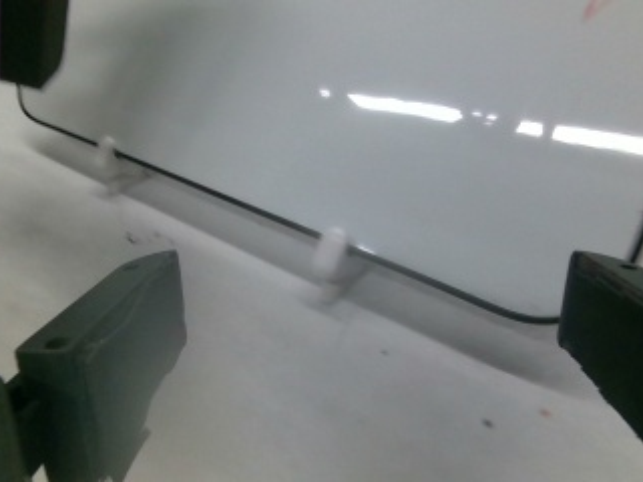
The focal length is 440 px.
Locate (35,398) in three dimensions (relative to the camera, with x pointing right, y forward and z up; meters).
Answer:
(-0.040, 0.062, -0.022)

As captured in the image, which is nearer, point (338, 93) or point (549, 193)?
point (549, 193)

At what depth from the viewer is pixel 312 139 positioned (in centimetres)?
20.2

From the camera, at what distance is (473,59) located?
6.73 inches

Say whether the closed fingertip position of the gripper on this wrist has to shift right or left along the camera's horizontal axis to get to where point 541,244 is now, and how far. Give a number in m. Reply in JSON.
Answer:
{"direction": "right", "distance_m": 0.068}

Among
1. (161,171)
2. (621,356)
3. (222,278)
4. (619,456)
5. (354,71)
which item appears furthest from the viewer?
(161,171)

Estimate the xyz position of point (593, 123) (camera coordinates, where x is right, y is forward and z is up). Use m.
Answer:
(0.096, 0.151, 0.042)

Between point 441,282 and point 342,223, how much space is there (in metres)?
0.049

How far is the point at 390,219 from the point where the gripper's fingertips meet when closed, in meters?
0.073

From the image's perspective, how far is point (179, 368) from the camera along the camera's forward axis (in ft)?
0.594

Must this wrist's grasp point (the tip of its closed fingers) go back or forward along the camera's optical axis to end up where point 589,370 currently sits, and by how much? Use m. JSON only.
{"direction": "back", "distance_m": 0.025}

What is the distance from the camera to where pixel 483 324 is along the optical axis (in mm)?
189

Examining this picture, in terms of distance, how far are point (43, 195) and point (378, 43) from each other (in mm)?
233

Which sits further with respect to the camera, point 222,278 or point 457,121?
point 222,278

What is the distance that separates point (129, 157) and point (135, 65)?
5.6 cm

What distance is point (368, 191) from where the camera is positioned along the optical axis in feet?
0.613

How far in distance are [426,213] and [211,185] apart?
0.115m

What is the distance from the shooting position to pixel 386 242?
18.2 centimetres

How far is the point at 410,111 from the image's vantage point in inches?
7.11

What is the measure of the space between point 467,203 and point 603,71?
0.214 ft

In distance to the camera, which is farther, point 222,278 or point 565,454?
point 222,278

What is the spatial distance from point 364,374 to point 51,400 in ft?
0.424

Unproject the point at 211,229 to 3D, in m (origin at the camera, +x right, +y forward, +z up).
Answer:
(-0.062, 0.249, 0.006)

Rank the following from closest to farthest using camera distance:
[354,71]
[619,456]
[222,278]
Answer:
1. [619,456]
2. [354,71]
3. [222,278]

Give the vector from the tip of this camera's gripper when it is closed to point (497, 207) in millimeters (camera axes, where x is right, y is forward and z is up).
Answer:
(55, 51, 19)

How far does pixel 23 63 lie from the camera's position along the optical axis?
0.569ft

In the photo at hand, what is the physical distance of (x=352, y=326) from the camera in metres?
0.192
